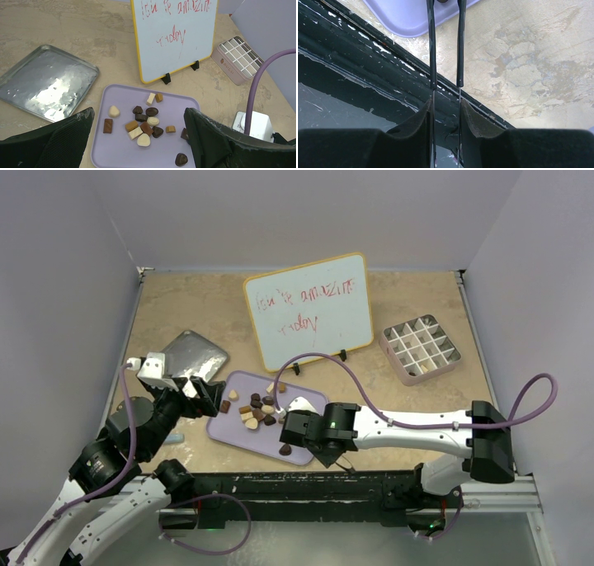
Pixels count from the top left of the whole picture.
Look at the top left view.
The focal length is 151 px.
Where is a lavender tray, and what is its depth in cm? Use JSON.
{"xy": [115, 154], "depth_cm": 36.0}
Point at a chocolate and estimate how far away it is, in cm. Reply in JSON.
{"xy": [143, 126], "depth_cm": 39.5}
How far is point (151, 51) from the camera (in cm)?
42.2
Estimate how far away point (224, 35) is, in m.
0.768
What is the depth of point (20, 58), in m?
0.402
